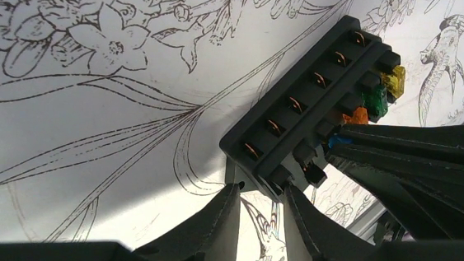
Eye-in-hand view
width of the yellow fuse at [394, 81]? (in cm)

approximately 1.0 centimeters

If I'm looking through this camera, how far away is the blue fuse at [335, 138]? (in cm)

approximately 14.7 centimeters

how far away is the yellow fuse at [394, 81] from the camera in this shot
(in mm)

approximately 159 millimeters

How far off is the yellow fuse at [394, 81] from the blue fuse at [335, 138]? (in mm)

approximately 45 millimeters

